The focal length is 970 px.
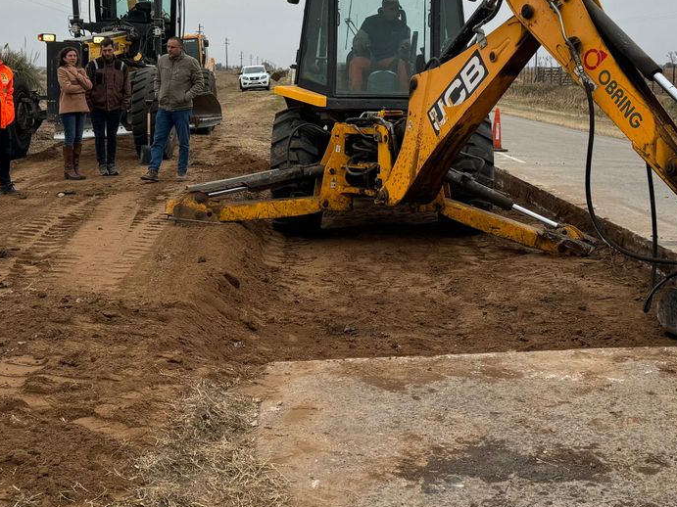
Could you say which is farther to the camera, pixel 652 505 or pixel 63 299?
pixel 63 299

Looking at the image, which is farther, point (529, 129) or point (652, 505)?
point (529, 129)

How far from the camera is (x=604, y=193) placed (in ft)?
36.8

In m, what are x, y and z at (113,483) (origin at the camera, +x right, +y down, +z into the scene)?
(-0.81, 0.82, 3.64)

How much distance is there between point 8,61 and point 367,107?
1376 centimetres

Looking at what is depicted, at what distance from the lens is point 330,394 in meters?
4.38

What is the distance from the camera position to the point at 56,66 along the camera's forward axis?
1402 centimetres

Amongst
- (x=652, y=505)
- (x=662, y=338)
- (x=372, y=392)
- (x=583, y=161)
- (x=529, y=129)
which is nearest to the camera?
(x=652, y=505)

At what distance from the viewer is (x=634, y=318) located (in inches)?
249

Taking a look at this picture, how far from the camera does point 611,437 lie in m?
3.87

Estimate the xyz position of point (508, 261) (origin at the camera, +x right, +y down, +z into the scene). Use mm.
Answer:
(1448, 63, 8271)

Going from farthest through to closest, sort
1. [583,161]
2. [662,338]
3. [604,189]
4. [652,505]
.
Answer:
1. [583,161]
2. [604,189]
3. [662,338]
4. [652,505]

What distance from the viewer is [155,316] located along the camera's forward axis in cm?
579

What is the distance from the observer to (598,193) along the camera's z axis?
11.2 meters

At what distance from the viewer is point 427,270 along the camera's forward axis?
316 inches

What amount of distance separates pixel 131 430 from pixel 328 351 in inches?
72.0

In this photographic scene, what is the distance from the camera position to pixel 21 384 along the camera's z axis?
4.64 meters

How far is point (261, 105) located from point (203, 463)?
33.0 m

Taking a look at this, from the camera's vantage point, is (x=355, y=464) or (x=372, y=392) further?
(x=372, y=392)

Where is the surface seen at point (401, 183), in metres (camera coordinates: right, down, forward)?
(0.50, -0.56, 7.66)

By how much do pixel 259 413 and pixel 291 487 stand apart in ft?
2.46

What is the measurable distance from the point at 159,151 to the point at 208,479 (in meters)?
8.65

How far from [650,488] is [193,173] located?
10009mm
